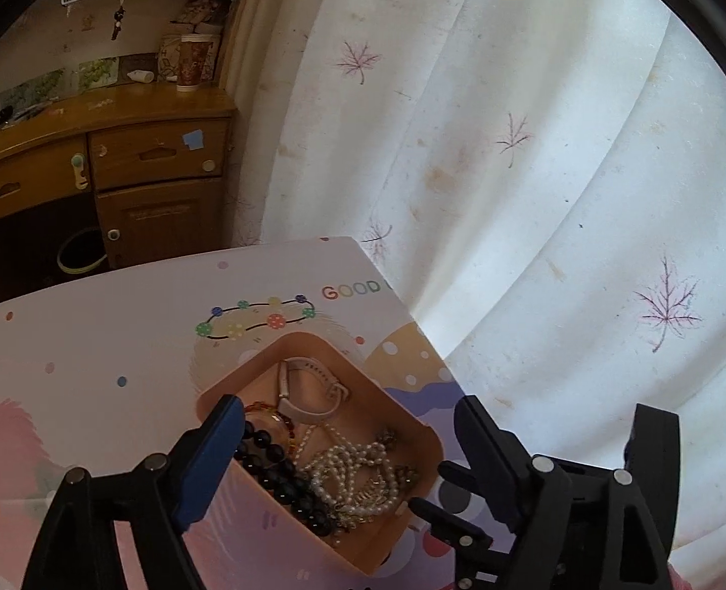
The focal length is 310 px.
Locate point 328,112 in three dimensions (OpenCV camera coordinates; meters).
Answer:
(-0.042, -0.245, 0.362)

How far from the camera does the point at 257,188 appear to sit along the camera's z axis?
54.7cm

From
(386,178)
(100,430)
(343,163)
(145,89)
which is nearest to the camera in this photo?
(100,430)

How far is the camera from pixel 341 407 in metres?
0.271

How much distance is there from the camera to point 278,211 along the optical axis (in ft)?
1.510

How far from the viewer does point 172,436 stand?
0.198 m

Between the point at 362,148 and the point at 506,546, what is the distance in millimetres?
525

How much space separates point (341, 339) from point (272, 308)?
8.2 cm

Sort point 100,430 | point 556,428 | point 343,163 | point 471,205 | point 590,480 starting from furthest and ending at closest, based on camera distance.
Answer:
point 343,163, point 471,205, point 556,428, point 100,430, point 590,480

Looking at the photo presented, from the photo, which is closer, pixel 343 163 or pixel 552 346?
pixel 552 346

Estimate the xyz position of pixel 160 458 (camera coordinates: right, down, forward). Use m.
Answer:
(-0.056, 0.045, 0.064)

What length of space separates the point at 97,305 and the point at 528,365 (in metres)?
0.439

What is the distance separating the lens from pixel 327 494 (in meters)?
0.199

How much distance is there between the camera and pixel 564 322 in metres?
0.217

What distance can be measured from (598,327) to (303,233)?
42.9 centimetres

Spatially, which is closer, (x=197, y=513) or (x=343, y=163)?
(x=197, y=513)

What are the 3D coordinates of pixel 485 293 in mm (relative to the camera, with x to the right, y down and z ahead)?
(141, -3, 340)

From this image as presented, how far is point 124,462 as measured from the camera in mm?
164

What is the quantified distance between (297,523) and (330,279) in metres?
0.284

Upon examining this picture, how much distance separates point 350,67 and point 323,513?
47.6 centimetres

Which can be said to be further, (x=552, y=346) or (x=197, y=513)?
(x=552, y=346)

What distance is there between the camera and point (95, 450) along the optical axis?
0.157 m

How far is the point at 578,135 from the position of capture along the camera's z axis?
226 millimetres
